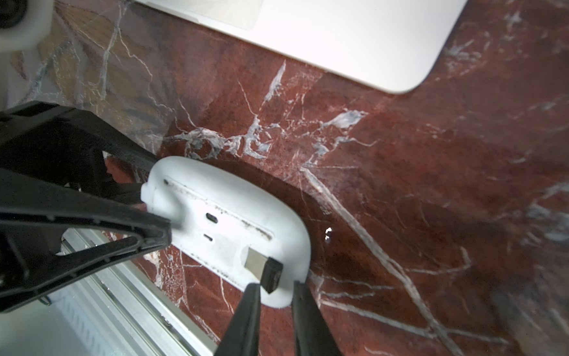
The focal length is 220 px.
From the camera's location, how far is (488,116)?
0.087m

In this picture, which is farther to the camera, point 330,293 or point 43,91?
point 43,91

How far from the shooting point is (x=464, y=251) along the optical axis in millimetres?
96

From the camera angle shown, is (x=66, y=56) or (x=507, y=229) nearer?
(x=507, y=229)

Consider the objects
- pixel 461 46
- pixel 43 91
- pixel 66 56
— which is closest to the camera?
pixel 461 46

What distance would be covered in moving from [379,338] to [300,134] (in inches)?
4.13

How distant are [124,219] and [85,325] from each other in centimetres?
24.0

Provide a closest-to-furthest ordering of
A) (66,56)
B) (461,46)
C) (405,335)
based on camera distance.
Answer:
1. (461,46)
2. (405,335)
3. (66,56)

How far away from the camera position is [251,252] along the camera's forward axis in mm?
110

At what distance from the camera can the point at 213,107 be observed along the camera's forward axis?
0.141m

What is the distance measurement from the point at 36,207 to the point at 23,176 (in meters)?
0.017

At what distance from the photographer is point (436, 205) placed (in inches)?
3.85

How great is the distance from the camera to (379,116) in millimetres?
102

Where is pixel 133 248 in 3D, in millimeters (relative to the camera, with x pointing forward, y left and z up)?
(111, 79, -34)

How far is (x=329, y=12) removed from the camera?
0.096 meters

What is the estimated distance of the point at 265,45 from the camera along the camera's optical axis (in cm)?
11.0

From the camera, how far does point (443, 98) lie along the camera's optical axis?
3.62 inches

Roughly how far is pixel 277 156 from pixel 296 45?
54mm

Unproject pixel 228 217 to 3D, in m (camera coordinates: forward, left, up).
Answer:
(0.111, 0.029, -0.019)

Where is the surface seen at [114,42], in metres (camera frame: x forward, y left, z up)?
(0.177, 0.147, 0.109)

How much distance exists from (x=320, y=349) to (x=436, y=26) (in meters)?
0.110

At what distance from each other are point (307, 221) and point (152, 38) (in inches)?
6.69
